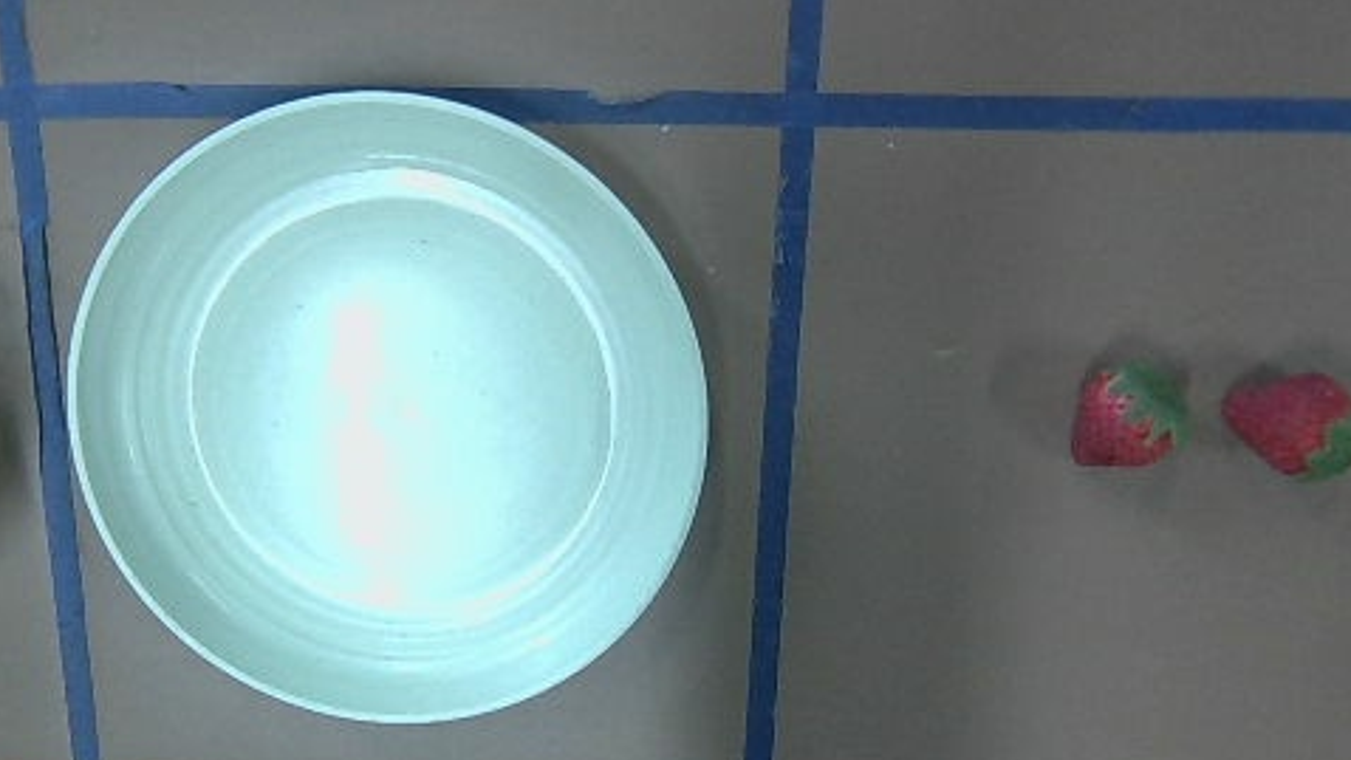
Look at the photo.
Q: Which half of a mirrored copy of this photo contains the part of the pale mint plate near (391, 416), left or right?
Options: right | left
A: right
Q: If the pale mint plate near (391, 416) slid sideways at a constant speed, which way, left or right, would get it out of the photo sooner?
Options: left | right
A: left
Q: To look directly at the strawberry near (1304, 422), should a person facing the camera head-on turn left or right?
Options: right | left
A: left
